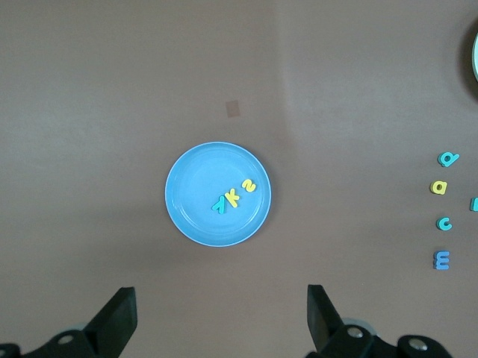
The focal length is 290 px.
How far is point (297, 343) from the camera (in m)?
0.586
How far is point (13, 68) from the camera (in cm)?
54.7
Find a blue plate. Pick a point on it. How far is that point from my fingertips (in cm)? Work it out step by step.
Where the fingertips would meet: pixel (223, 291), depth ~ 16.4 cm
Blue plate: pixel (194, 216), depth ~ 55.8 cm
Ahead = object depth - fingertip depth = 55.8 - 16.4 = 39.4 cm
Right of the fingertips ~ -8.0 cm
Down from the fingertips ~ 0.4 cm
Total distance = sqrt(ahead**2 + right**2 + down**2) = sqrt(39.4**2 + (-8.0)**2 + 0.4**2) = 40.2 cm
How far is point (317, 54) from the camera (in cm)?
53.0
